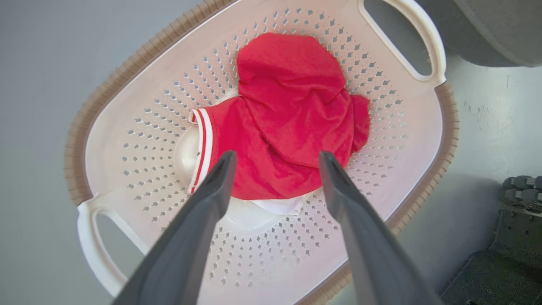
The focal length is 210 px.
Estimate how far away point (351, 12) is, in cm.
18.9
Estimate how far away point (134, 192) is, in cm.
18.9
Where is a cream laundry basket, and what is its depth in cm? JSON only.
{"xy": [140, 106], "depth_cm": 18.4}
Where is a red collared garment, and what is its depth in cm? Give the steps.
Pixel: (292, 122)
Opposite edges: (278, 33), (280, 199)
Size in the image = sqrt((280 - 278)^2 + (199 - 33)^2) = 166 px
Actual size ≈ 18.2 cm
Depth = focal length * actual size / size in the image = 210 * 18.2 / 166 = 23.0 cm
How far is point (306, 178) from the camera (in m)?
0.227
